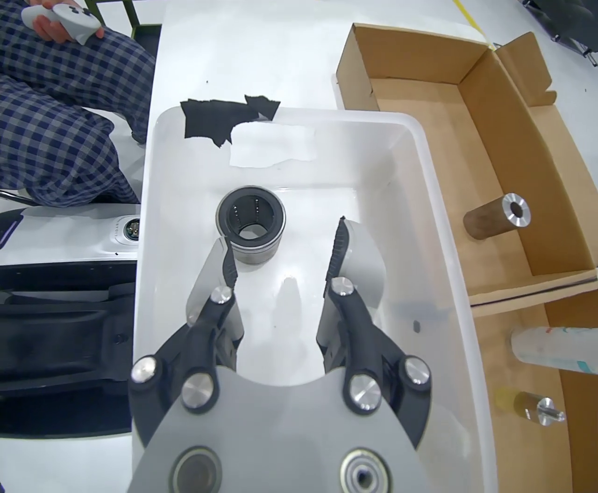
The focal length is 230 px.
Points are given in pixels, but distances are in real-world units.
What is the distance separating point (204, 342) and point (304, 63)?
379 mm

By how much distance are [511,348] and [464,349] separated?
0.595ft

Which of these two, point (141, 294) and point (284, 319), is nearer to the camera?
point (141, 294)

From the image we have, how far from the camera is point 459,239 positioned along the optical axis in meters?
0.255

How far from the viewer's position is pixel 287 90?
0.969ft

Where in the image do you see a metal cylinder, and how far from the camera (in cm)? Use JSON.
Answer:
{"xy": [498, 217], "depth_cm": 22.0}

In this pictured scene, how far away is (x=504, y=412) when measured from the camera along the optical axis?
0.207 m

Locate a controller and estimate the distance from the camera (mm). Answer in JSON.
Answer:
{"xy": [64, 20], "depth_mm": 304}

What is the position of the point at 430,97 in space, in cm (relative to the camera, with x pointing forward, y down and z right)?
(31.5, -21.0, 21.3)

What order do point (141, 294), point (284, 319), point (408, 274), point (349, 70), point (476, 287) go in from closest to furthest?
point (141, 294) < point (408, 274) < point (284, 319) < point (476, 287) < point (349, 70)

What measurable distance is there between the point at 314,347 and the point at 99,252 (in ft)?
1.480

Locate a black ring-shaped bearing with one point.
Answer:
(250, 222)

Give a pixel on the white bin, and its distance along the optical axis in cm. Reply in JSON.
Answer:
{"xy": [423, 154], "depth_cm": 16.4}

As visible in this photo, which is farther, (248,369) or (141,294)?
(248,369)

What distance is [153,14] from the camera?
1.147 m

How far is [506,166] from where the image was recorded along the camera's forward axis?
10.77 inches

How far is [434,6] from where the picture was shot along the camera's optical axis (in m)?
1.611

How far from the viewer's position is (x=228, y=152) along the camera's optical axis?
0.626ft

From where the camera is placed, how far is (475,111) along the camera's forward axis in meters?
0.307

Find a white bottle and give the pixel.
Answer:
(551, 355)

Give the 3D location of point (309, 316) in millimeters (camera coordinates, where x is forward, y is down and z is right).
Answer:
(218, 77, 20)

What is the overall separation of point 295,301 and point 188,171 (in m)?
0.158
